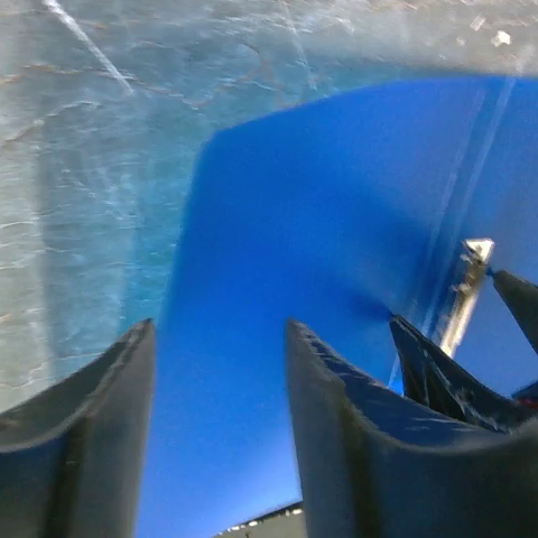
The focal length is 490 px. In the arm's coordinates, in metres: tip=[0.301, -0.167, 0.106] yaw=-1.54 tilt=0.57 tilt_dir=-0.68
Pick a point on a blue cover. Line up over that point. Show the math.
Blue cover: pixel (326, 202)
Where the gripper would land: (140, 225)
Gap right in the image: about 0.105 m
Gap up in the image: about -0.002 m
Image right, in the arm's axes = (cos(yaw), sin(yaw)) = (cos(-1.54), sin(-1.54)) = (0.031, -1.000)
Image up, in the arm's axes = (-sin(yaw), cos(yaw)) = (1.000, 0.031)
Move = gap right * image right + gap up * image up = 0.105 * (0.031, -1.000) + (-0.002) * (1.000, 0.031) = (0.001, -0.105) m
Target = tip + move = (0.301, -0.167) + (0.001, -0.105) = (0.302, -0.272) m
Distance to move = sqrt(0.001^2 + (-0.105)^2) = 0.105 m
Already lined up (within 0.02 m)? 0.105 >= 0.02, so no
